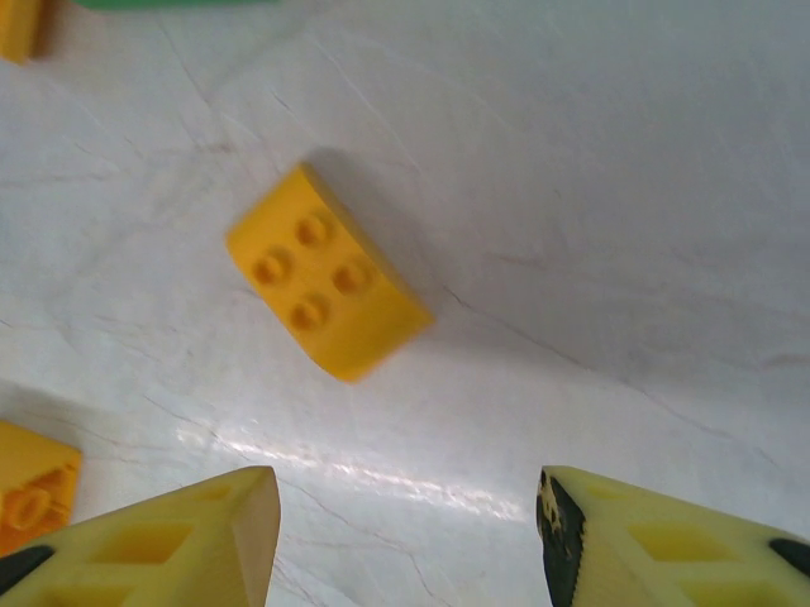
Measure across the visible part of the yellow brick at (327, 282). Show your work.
True size ~ 5.7 cm
Opposite edges: (261, 201), (386, 354)
Size in the image = sqrt((386 - 261)**2 + (354 - 201)**2) = 198 px
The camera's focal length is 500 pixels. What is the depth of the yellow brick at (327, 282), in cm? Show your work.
Distance = focal length * true size / size in the image = 500 * 5.7 / 198 = 14.4 cm
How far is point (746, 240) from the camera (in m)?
0.13
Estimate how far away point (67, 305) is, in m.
0.17
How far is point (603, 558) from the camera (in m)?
0.06
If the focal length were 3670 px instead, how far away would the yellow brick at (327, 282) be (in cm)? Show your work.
Distance = focal length * true size / size in the image = 3670 * 5.7 / 198 = 105.7 cm
